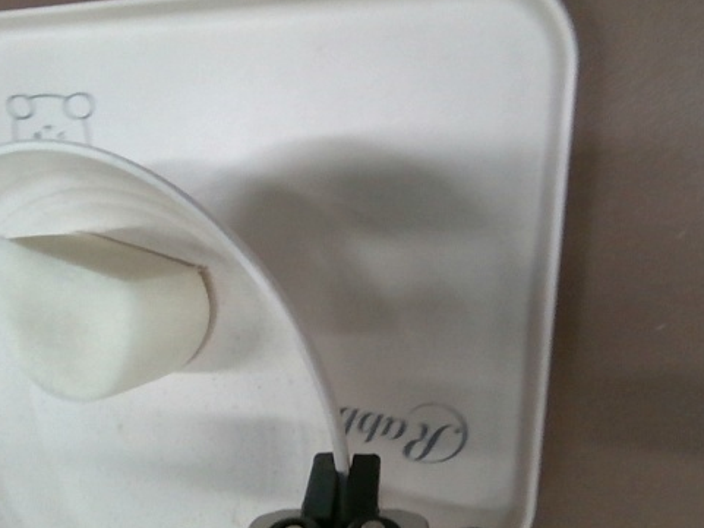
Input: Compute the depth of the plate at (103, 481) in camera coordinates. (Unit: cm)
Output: About 21.4 centimetres.
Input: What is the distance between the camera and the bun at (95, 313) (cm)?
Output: About 16.3 centimetres.
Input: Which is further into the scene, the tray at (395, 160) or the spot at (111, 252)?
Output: The tray at (395, 160).
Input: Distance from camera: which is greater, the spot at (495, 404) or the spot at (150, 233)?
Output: The spot at (495, 404).
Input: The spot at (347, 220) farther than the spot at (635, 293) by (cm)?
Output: About 4.1 centimetres.
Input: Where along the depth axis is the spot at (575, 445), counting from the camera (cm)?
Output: About 20.5 centimetres.
